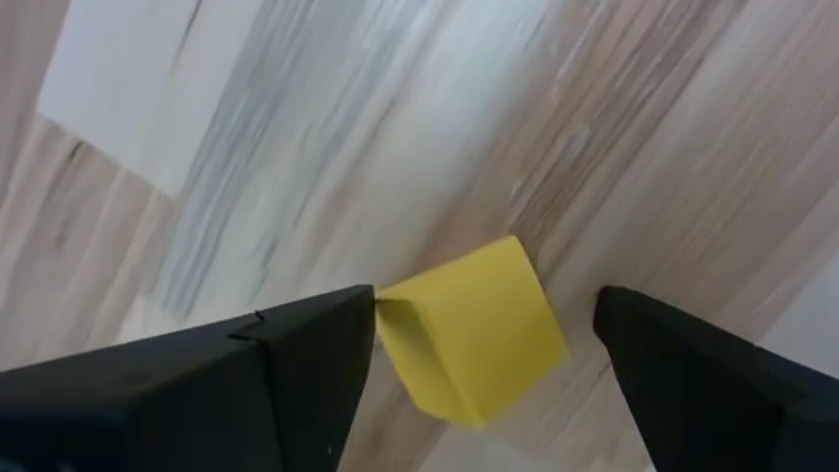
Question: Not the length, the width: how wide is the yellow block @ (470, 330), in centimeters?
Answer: 4.0 cm.

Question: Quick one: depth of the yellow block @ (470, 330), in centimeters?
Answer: 10.8 cm.

